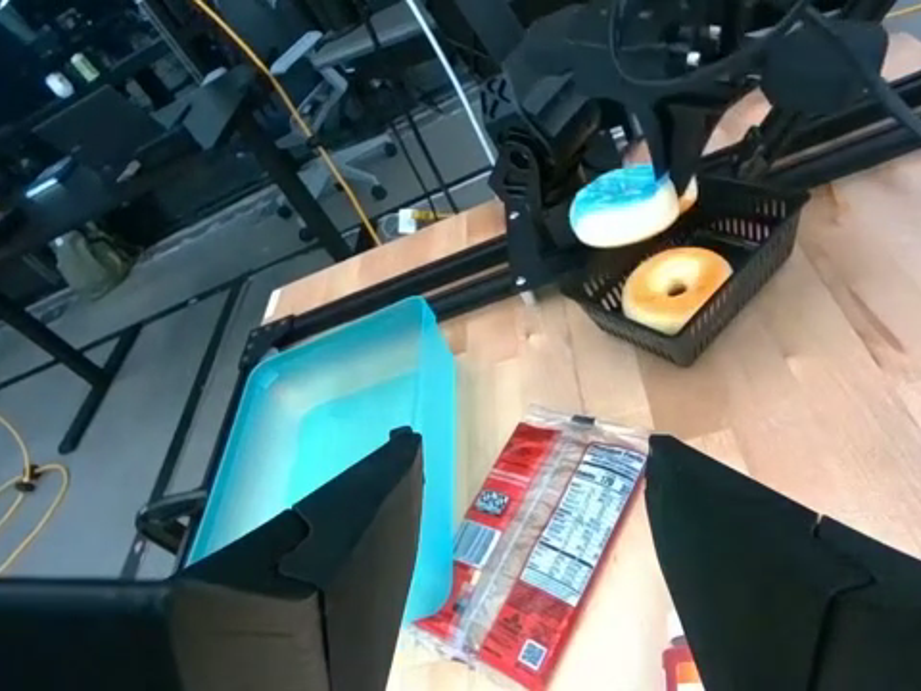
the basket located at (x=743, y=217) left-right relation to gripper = Right
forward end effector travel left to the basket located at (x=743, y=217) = 0.398 m
